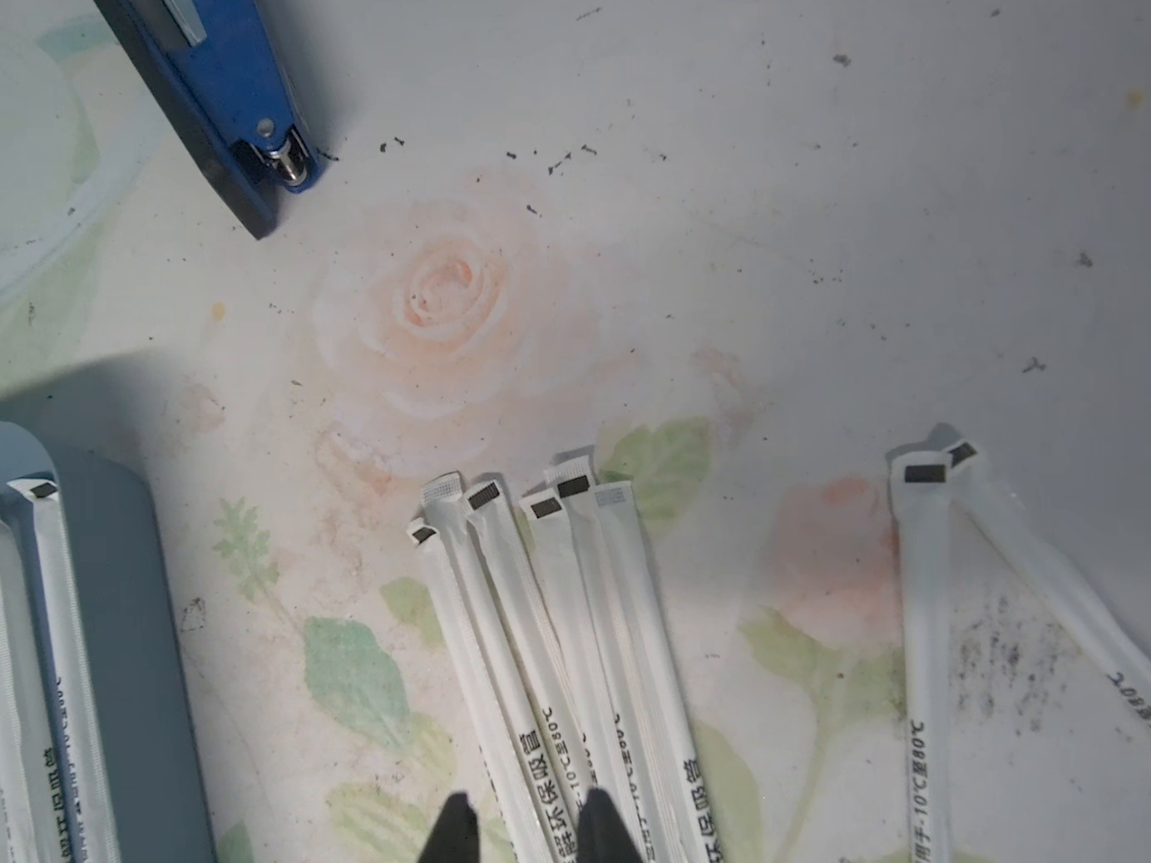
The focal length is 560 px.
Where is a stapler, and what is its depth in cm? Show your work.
Position in the image: (186, 23)
Edges: (164, 112), (270, 45)
Size in the image = √((270 − 164)² + (112 − 45)²) = 125 px
Real size ≈ 4.0 cm
Depth = focal length × real size ÷ size in the image = 560 × 4.0 ÷ 125 = 17.9 cm
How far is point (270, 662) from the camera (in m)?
0.202
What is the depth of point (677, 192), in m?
0.187
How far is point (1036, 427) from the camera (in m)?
0.164
